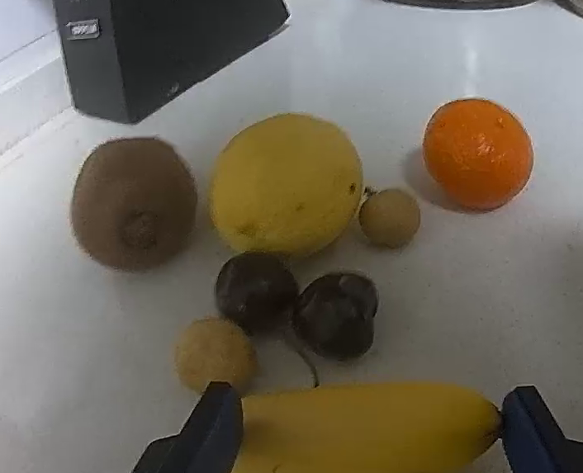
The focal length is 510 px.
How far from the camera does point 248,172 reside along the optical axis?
172 millimetres

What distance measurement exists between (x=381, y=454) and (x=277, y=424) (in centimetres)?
2.7

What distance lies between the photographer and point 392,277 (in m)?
0.186

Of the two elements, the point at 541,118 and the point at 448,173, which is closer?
the point at 448,173

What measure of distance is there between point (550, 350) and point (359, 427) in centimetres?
7.7

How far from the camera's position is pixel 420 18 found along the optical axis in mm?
388

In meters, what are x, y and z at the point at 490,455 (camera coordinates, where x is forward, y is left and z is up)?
(0.129, -0.056, -0.063)

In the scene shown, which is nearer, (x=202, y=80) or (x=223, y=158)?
(x=223, y=158)

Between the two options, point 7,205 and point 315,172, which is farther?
point 7,205

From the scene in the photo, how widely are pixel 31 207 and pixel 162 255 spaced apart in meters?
0.132

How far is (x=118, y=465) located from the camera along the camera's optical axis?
150mm

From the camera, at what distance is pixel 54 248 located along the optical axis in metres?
0.244

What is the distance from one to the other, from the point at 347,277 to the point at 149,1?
0.776ft

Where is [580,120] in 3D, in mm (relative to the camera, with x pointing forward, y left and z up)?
(243, -157, 67)

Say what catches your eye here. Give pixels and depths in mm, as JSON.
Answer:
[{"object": "orange", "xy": [478, 154], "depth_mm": 182}, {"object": "small longan", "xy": [389, 218], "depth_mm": 187}, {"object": "kiwi", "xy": [134, 204], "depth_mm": 188}, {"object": "lemon", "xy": [286, 185], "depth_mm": 169}, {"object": "banana", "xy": [361, 441], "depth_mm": 114}]

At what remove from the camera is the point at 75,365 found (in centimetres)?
18.5

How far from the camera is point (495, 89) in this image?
0.280m

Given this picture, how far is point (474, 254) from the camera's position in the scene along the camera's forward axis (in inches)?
7.34
